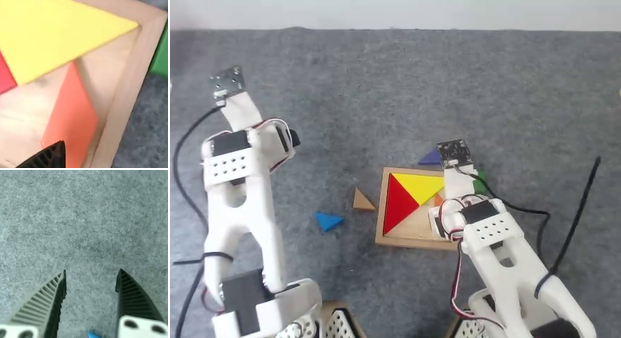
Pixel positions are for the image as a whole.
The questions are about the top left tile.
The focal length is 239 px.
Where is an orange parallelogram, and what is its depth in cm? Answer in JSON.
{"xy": [73, 111], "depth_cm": 13.8}
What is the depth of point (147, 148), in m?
0.14
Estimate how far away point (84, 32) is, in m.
0.13
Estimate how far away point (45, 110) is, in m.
0.14
